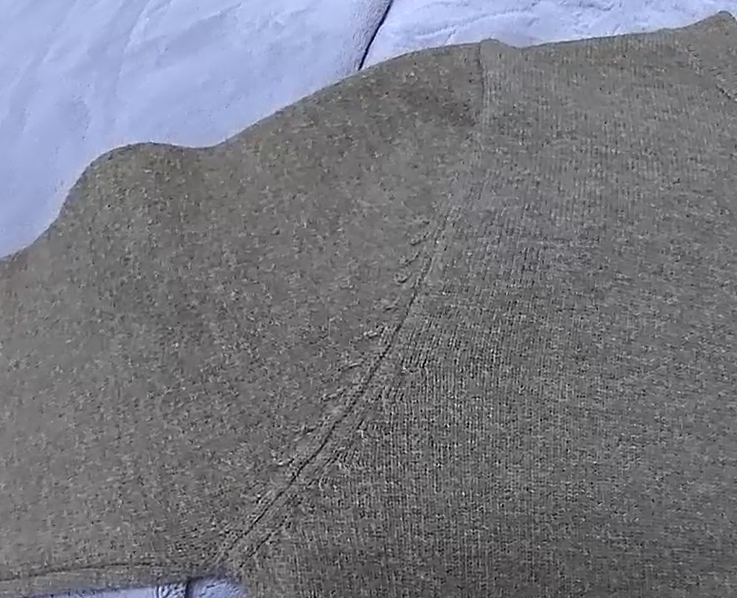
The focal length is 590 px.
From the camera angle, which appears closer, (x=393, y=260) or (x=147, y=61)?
(x=393, y=260)

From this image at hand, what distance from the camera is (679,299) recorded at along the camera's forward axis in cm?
13.4

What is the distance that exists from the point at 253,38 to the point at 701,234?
0.198m

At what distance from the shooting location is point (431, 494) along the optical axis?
0.413 ft

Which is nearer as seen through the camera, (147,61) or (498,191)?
(498,191)

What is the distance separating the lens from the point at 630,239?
0.473 feet

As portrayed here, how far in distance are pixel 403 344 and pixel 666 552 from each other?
3.15 inches

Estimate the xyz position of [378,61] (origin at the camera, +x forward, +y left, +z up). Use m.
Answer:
(0.219, 0.001, 0.094)

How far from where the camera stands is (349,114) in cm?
19.9

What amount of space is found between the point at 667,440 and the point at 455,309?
61 mm

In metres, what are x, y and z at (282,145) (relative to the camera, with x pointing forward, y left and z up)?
(0.196, 0.031, 0.053)

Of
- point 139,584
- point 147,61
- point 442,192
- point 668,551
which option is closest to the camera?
point 668,551

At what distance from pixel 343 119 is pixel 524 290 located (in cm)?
9.5

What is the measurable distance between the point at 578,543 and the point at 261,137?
16.3 cm

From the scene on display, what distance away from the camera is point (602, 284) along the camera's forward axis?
0.141 metres

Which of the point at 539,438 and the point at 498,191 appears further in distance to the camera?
the point at 498,191

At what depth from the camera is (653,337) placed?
5.17 inches

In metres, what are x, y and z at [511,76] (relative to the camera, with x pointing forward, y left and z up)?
(0.186, -0.043, 0.077)

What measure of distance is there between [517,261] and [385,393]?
4.8cm

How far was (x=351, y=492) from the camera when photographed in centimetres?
13.0

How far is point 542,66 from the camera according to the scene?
0.188m

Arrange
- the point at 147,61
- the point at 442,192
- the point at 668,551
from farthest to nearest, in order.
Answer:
1. the point at 147,61
2. the point at 442,192
3. the point at 668,551

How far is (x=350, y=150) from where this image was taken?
0.624 feet
